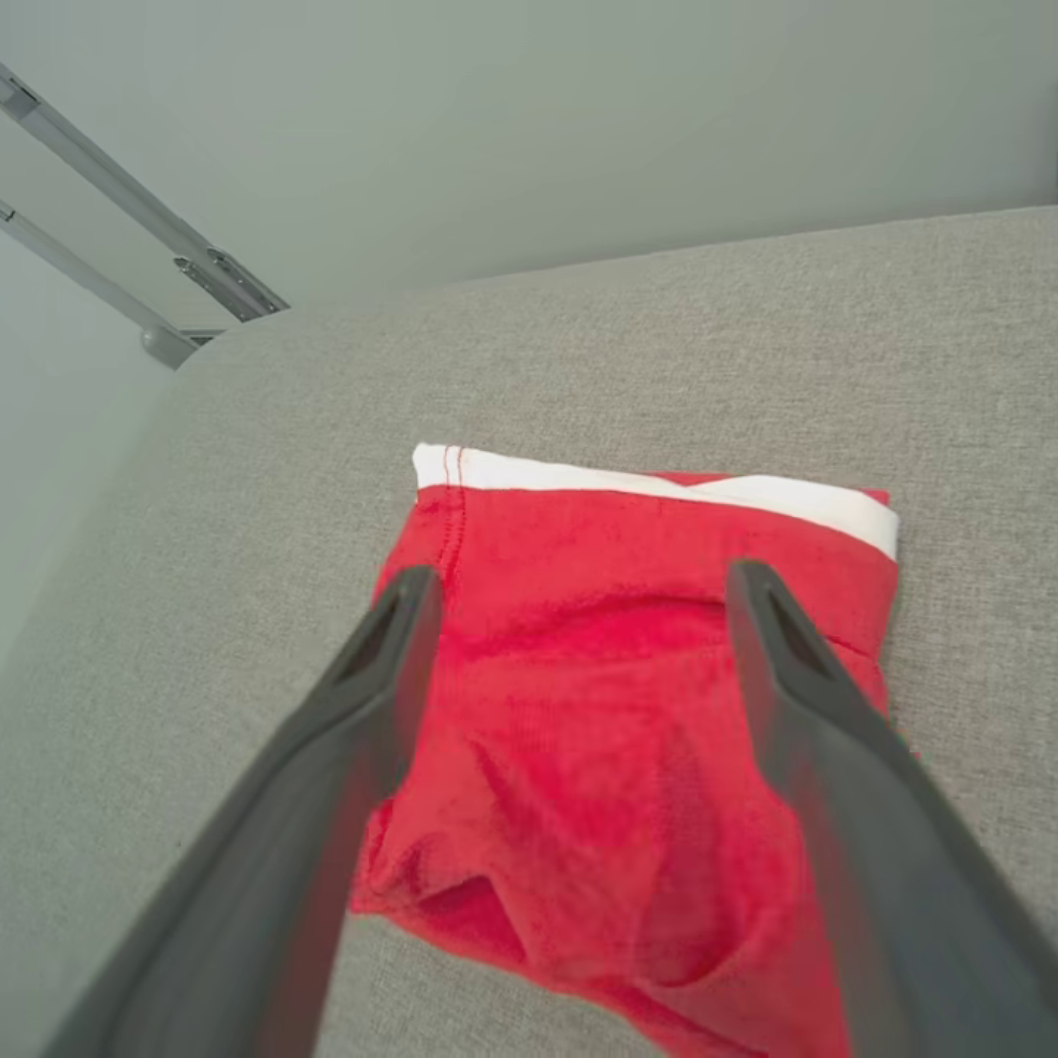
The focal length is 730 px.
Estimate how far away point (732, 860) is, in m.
0.16
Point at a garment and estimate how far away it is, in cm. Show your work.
Pixel: (588, 707)
Opposite edges: (598, 1004), (648, 473)
Apparent span = sqrt((648 - 598)^2 + (1004 - 473)^2) = 533 px
Real span ≈ 13.9 cm
Distance from the camera = focal length * real span / apparent span = 730 * 13.9 / 533 = 19.0 cm
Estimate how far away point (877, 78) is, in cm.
48.7
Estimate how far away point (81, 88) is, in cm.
76.4
